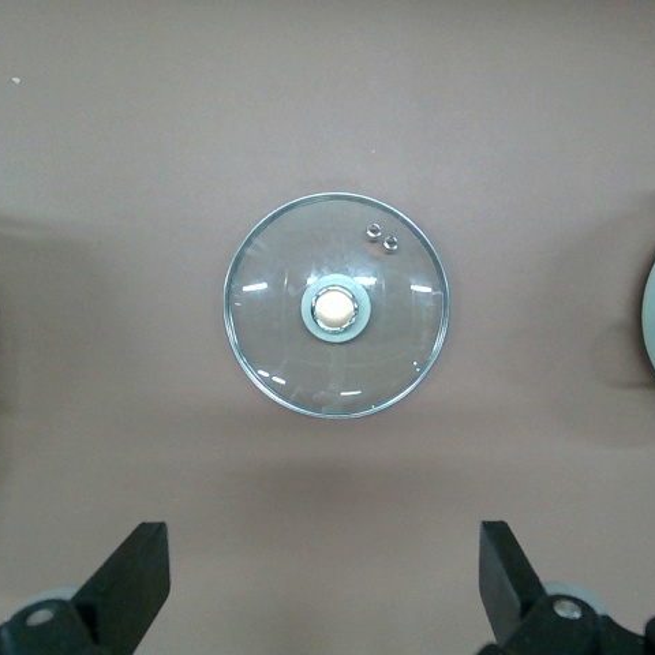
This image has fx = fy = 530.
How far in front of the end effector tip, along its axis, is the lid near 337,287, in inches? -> 14.2 in
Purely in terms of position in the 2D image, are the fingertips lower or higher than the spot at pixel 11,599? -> higher
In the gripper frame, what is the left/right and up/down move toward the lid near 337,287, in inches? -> 0.4 in left, 3.0 in up
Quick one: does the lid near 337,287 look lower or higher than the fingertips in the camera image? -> higher
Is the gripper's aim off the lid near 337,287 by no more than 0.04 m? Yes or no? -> no
